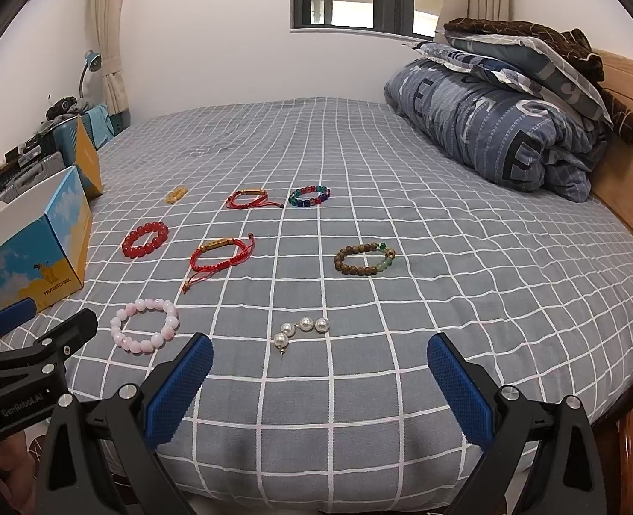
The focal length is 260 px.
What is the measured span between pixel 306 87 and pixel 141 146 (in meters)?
0.80

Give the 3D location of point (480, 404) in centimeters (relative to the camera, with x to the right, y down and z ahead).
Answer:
(5.0, 4.5, 5.9)

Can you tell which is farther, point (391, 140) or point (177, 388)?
point (391, 140)

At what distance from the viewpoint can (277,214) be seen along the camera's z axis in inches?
14.40

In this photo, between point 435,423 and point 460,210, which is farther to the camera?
point 460,210

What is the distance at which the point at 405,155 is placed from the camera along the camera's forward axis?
2.120 ft

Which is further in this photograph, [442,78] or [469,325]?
[442,78]

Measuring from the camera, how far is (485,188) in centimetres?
46.1

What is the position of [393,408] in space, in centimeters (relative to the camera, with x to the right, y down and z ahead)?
(5.4, 10.6, 15.7)

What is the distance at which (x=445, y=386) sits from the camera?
0.288 ft

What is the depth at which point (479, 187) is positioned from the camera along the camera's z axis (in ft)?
1.52

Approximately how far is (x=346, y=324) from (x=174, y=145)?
0.92 m

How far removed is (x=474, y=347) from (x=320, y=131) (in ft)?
2.75

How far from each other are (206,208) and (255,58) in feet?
3.50

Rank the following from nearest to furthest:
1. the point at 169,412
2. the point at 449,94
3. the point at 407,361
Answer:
the point at 169,412 → the point at 407,361 → the point at 449,94

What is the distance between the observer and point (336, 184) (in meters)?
0.46

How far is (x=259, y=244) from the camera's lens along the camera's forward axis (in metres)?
0.31

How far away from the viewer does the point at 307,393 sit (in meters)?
0.17

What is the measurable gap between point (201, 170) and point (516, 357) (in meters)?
0.66

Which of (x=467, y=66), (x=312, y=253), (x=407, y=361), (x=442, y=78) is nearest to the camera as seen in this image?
(x=407, y=361)

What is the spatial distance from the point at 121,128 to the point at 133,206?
4.017 ft

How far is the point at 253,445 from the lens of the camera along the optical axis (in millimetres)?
139

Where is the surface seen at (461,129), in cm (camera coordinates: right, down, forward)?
(37.7, -33.9, 55.5)
